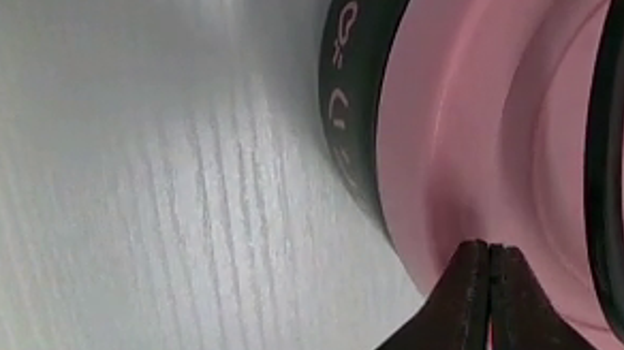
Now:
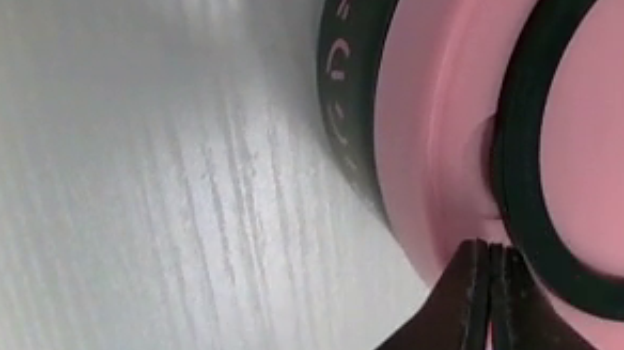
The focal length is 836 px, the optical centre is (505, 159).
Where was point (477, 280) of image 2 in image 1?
on the gripper
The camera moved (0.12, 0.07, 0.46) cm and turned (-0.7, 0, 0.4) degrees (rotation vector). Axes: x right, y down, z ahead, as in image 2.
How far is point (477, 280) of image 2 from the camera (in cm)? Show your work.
In image 1: it moves with the camera, so can't triangulate
Depth by eye ≈ 12.3 cm
